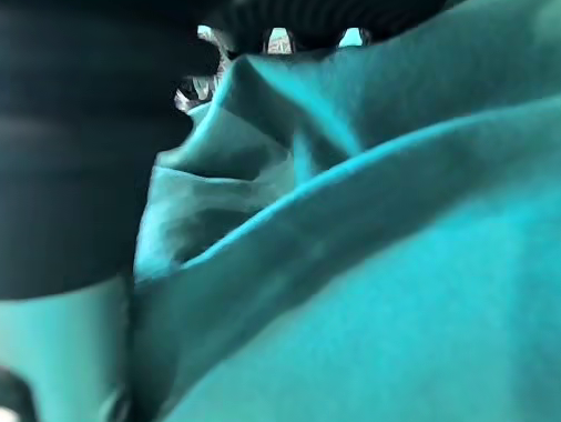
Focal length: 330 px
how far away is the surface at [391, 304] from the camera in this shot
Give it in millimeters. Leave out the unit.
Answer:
72
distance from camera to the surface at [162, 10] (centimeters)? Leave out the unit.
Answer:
5.7
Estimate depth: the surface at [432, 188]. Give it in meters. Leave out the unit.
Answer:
0.079
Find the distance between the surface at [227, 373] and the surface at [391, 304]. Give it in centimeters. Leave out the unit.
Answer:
4.0
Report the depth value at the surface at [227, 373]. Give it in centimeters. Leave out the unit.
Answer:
7.6
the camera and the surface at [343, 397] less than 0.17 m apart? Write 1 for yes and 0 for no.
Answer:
1
